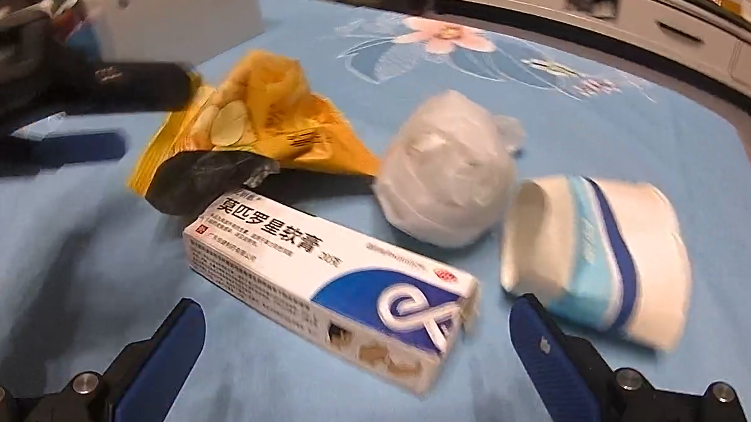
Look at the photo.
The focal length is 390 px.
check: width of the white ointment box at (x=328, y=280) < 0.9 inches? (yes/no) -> no
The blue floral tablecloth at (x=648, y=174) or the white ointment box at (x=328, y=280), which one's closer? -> the white ointment box
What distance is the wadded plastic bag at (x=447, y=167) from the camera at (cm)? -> 15.6 centimeters
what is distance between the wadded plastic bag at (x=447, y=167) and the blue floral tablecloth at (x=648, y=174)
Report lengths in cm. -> 17.4 centimeters
